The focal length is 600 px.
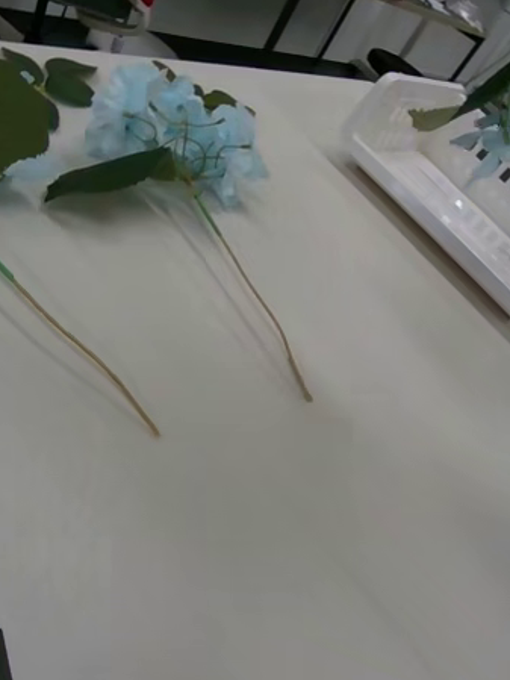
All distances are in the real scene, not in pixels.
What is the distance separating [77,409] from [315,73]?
3.575m

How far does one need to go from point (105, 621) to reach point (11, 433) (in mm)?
110

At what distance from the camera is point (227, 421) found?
0.399 meters

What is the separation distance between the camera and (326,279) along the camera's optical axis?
58.0 cm

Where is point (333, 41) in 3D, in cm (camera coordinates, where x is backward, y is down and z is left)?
(-361.0, -182.5, -48.1)

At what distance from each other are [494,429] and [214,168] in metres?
0.358

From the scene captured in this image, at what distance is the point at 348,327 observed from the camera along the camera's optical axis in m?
0.545

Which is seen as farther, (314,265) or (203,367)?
(314,265)

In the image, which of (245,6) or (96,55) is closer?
(96,55)

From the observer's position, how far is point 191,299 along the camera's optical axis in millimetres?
463

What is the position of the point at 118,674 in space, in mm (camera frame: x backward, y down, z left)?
(-268, 152, 62)

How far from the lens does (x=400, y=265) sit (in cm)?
67.9

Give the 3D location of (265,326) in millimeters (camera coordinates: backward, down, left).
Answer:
(-486, -11, -9)

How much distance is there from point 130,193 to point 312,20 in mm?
3307

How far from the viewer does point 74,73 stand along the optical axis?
600 millimetres

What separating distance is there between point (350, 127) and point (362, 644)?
631 mm

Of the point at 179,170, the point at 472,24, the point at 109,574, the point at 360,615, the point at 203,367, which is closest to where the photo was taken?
the point at 109,574

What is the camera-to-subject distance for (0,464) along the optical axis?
30.6 centimetres

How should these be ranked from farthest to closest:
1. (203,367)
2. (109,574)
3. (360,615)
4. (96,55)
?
(96,55) → (203,367) → (360,615) → (109,574)

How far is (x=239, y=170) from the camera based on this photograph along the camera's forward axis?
53.8 centimetres

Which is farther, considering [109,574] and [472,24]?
[472,24]

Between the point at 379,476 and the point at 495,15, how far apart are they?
4002 mm

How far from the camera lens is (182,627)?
0.295m
